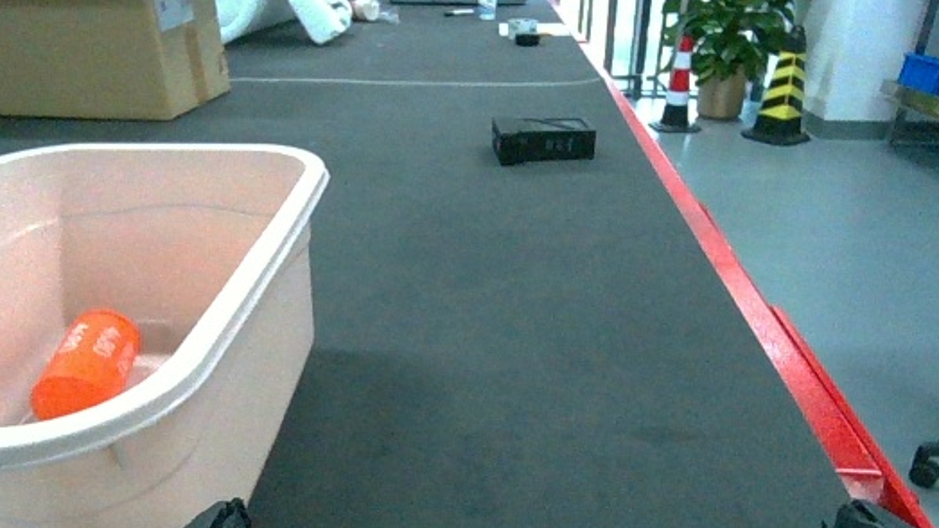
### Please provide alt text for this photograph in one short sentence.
A pale plastic bin containing an orange cylindrical object stands on a long dark work surface with a red edge, with a small black box further along.

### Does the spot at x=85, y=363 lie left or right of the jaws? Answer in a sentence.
The spot at x=85, y=363 lies to the gripper's left.

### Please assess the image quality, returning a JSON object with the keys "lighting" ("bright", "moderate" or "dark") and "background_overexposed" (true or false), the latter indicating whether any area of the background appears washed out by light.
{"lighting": "bright", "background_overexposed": true}

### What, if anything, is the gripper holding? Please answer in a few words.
Nothing visible.

